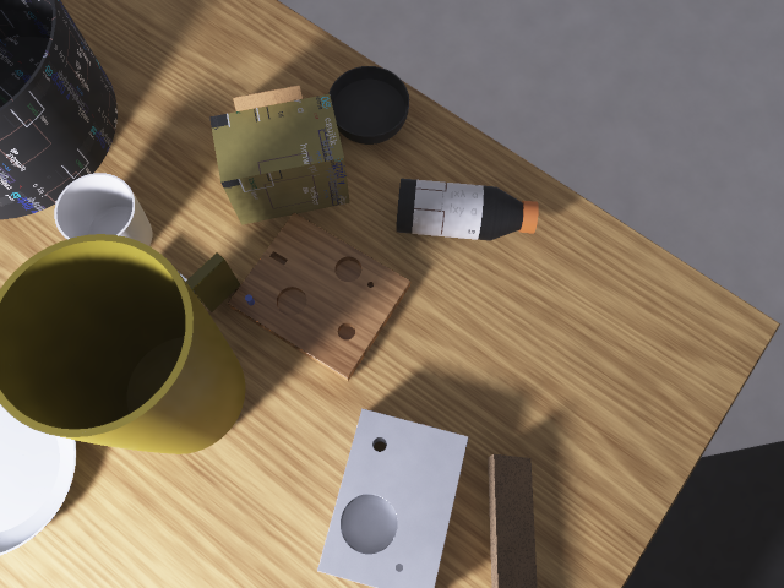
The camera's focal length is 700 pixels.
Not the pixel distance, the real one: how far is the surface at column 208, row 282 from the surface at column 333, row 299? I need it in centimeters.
Approximately 11.3 cm

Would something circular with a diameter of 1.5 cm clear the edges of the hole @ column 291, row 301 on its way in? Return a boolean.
True

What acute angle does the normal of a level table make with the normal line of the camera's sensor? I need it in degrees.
Approximately 18 deg

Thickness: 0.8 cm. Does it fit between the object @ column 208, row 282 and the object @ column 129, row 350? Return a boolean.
True

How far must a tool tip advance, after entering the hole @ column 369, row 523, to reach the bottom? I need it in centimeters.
Approximately 2.4 cm

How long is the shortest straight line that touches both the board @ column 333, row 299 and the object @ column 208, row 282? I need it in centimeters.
Approximately 0.5 cm

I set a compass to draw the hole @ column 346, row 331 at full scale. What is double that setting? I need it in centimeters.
Approximately 1.6 cm

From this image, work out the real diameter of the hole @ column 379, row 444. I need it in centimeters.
Approximately 1.2 cm

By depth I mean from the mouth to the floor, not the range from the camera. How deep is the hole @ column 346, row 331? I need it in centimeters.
Approximately 1.1 cm

